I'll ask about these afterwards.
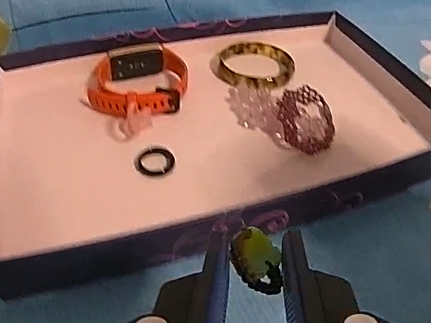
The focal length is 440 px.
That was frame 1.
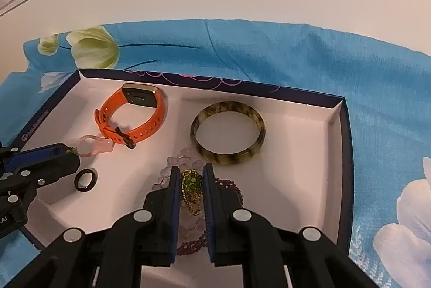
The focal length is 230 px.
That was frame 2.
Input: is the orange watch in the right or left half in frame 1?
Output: Left.
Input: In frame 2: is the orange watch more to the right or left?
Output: Left.
